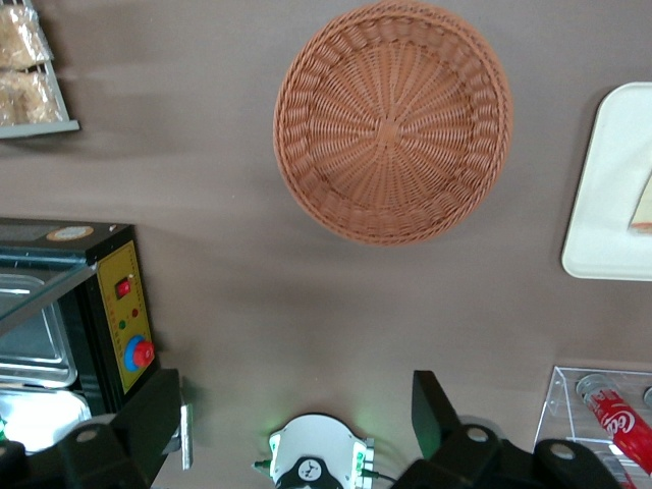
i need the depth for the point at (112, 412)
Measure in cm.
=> It's about 63.0cm away.
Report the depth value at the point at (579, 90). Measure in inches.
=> I'd say 19.6in.
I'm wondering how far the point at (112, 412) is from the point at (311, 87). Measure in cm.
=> I'd say 58.4cm.
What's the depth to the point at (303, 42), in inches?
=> Approximately 20.1in.
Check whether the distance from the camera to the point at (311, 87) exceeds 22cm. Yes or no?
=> yes
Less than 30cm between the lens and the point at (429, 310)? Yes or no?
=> no
